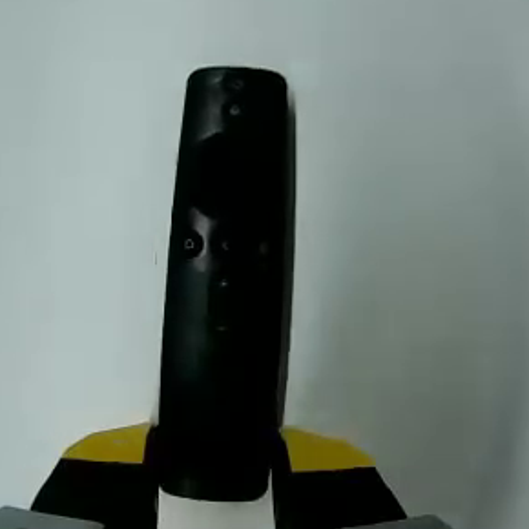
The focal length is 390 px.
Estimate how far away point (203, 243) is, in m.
0.111
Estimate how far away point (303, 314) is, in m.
0.127
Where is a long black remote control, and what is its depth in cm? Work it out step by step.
Location: (227, 332)
Opposite edges: (168, 279), (286, 289)
Span in pixels = sqrt((286 - 168)**2 + (289 - 279)**2) = 118 px
Physical span ~ 3.5 cm
Distance from the camera = focal length * physical span / span in pixels = 390 * 3.5 / 118 = 11.6 cm
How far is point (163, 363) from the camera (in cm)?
10.7
